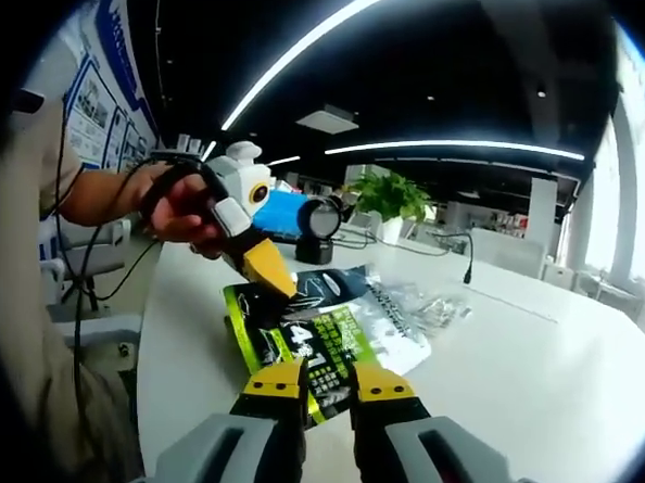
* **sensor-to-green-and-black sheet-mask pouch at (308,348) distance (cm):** 14.8
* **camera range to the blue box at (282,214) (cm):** 82.0
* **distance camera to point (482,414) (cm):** 10.4
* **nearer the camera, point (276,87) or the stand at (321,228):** stand at (321,228)
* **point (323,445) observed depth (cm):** 9.1
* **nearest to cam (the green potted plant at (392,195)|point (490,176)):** green potted plant at (392,195)
